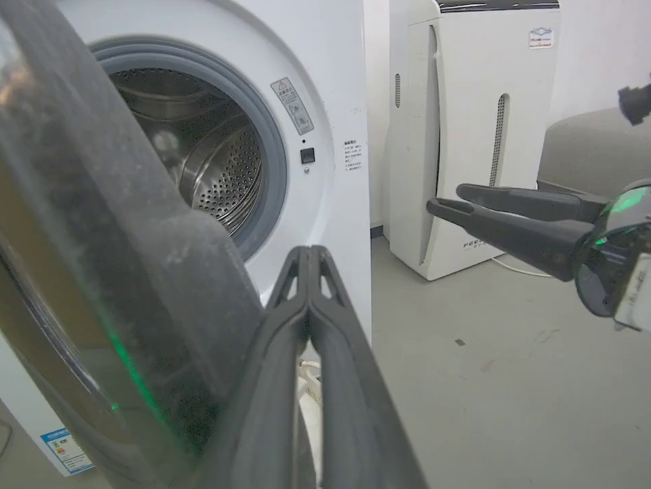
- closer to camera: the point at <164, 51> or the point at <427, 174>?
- The point at <164, 51>
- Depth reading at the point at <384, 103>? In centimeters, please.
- 103.3 cm
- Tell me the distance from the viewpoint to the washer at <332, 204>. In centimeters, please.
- 52.7 cm
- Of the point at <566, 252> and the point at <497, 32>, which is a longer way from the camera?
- The point at <497, 32>
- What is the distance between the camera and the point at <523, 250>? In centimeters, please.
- 16.7 cm
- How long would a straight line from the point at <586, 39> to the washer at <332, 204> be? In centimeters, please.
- 116.7 cm
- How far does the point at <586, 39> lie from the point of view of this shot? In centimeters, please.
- 104.5 cm
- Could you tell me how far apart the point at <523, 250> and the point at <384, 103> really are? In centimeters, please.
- 97.7 cm
